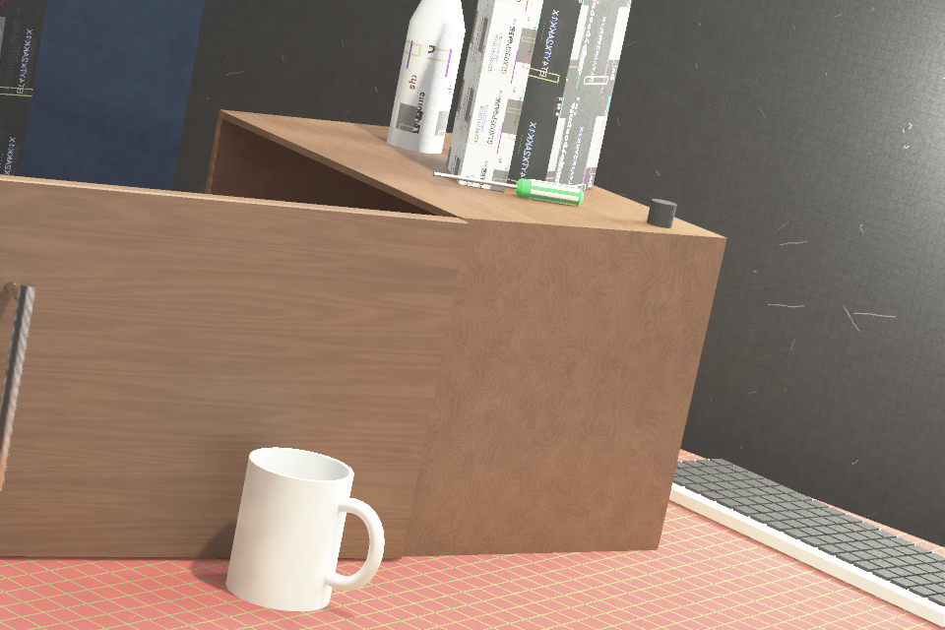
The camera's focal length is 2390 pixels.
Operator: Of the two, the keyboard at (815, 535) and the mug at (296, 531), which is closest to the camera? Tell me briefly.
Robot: The nearer one is the mug.
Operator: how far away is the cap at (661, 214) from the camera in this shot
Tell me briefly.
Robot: The camera is 6.1 ft from the cap at (661, 214).
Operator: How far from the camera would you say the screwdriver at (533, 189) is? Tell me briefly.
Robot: Maybe 6.1 ft.
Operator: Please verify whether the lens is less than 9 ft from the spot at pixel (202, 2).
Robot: no
